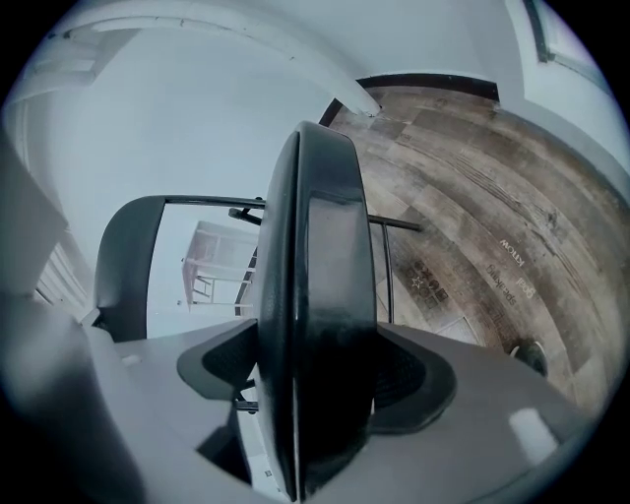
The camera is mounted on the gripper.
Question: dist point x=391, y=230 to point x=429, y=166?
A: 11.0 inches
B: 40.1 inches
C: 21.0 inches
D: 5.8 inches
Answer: A

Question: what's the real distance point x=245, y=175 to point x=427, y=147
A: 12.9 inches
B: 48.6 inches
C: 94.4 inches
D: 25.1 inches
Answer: B

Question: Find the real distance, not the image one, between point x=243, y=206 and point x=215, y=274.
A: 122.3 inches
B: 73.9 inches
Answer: B

